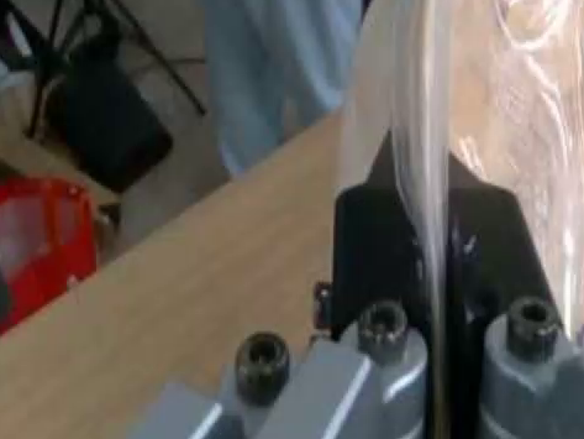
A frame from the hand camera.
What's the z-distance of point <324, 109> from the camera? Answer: Roughly 116.7 cm from the viewpoint.
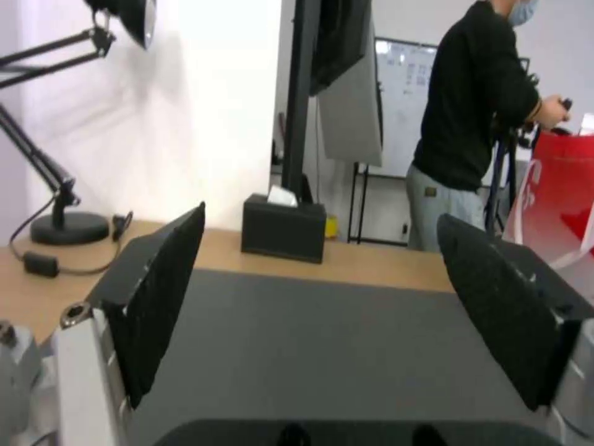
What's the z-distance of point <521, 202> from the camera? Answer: Roughly 53.1 cm from the viewpoint.
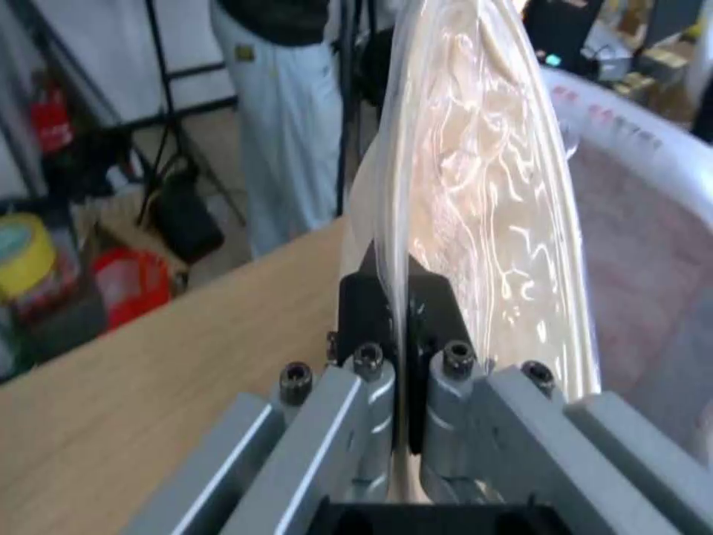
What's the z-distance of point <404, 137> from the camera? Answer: Roughly 12.0 cm from the viewpoint.
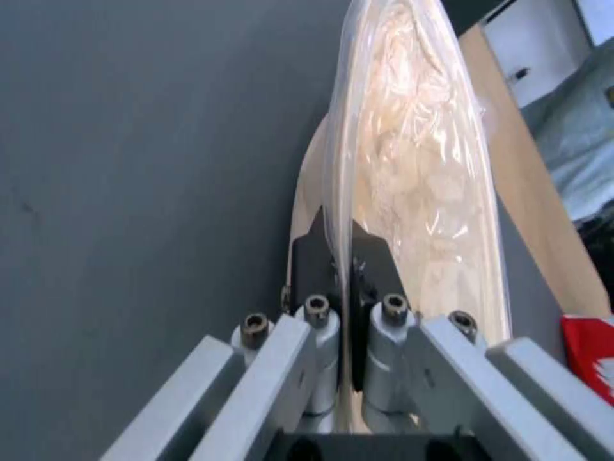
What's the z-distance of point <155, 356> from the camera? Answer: Roughly 13.1 cm from the viewpoint.
